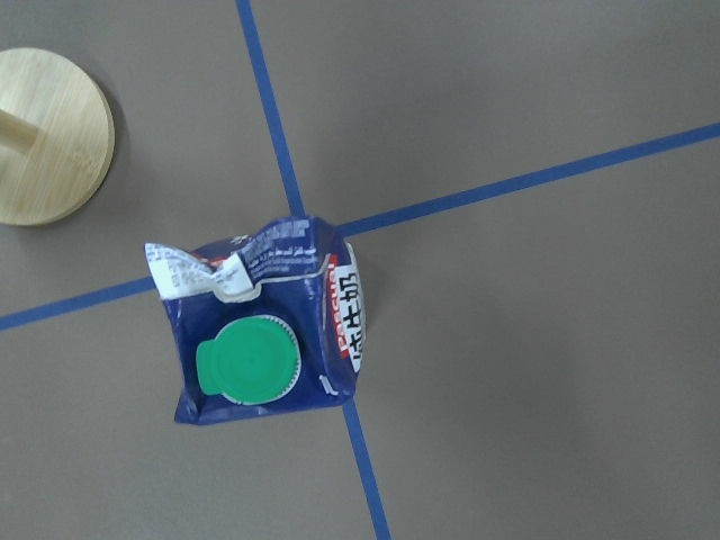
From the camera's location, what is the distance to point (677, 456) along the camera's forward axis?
1.250ft

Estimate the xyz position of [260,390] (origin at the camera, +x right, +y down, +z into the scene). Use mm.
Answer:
(-37, 43, 191)

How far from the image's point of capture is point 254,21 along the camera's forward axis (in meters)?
0.389

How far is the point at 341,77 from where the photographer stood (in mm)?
388

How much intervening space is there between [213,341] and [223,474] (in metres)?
0.232

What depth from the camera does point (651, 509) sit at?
381 mm

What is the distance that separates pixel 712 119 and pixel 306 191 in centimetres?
30.4

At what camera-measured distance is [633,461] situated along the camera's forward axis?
0.381 metres

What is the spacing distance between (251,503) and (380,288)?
0.184m

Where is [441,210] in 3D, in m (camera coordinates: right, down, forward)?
(0.060, -0.046, 0.386)

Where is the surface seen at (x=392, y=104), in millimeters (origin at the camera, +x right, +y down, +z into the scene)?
(23, -125, 387)

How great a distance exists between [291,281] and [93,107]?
278mm

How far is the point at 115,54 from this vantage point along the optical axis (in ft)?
1.281

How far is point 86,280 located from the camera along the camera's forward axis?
388 mm

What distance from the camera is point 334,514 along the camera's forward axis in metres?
0.384

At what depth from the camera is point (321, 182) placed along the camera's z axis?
38.7 centimetres

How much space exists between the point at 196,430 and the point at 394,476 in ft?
0.491

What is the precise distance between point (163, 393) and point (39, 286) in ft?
0.401
